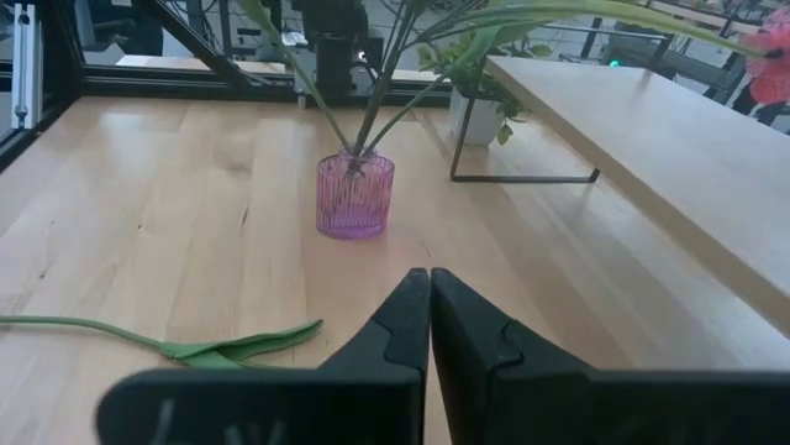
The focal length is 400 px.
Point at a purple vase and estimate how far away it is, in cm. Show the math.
Location: (354, 178)
Edge pixels: (318, 192), (389, 198)
Span in pixels = sqrt((389 - 318)^2 + (198 - 192)^2) = 71 px
Actual span: about 5.9 cm
Depth = focal length * actual span / span in pixels = 400 * 5.9 / 71 = 33.2 cm
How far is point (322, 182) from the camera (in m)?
0.328
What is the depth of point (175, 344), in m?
0.258
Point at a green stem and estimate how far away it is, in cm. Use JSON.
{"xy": [108, 326], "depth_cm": 26.1}
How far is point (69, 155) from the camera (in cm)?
41.9
